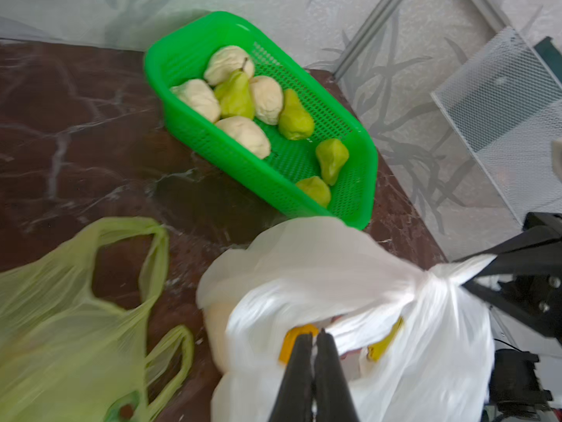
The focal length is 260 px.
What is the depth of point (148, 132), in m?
0.376
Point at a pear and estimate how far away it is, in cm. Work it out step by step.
Pixel: (294, 123)
Opposite edges: (278, 125), (304, 108)
Span in pixels = √((304 − 278)² + (125 − 108)²) = 31 px
Real span ≈ 5.7 cm
Depth = focal length × real span / span in pixels = 260 × 5.7 / 31 = 47.8 cm
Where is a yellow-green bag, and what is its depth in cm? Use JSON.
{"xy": [48, 366], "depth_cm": 17.5}
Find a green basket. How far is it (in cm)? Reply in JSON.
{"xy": [177, 57], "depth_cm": 36.5}
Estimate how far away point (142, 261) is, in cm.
30.2
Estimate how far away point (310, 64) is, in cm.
77.1
